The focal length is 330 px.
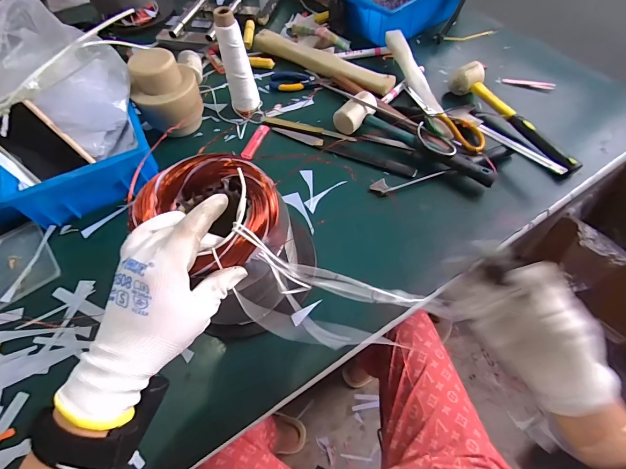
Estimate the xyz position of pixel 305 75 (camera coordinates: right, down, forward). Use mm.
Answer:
(-16, -330, 675)

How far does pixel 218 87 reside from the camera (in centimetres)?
69.3

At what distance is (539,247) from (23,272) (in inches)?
47.04

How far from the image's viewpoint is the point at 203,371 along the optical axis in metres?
0.400

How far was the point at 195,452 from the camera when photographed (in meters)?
0.366

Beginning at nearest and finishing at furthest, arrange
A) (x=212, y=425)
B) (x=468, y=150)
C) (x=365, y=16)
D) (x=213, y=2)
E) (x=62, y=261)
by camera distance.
(x=212, y=425), (x=62, y=261), (x=468, y=150), (x=365, y=16), (x=213, y=2)

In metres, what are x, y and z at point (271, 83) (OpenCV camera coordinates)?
(-0.086, -0.320, 0.688)

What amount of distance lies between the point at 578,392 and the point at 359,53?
698 mm

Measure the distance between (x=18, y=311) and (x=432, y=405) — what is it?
2.057ft

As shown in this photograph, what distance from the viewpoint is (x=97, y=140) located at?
1.679ft

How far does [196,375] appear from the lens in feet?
1.305

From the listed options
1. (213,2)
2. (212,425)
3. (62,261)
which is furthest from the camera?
(213,2)

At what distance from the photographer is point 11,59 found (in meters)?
0.480

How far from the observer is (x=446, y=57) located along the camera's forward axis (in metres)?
0.883

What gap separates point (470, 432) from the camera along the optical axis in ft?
1.654

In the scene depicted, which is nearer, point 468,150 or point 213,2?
point 468,150

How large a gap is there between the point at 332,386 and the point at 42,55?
41.91 inches

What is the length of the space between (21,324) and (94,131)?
0.949 ft

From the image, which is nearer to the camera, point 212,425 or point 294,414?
point 212,425

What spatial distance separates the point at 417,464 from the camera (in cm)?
46.9

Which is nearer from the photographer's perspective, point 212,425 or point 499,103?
point 212,425

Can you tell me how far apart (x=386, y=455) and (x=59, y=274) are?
590 mm

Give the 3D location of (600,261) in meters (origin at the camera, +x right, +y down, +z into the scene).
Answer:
(0.739, 0.069, 0.816)
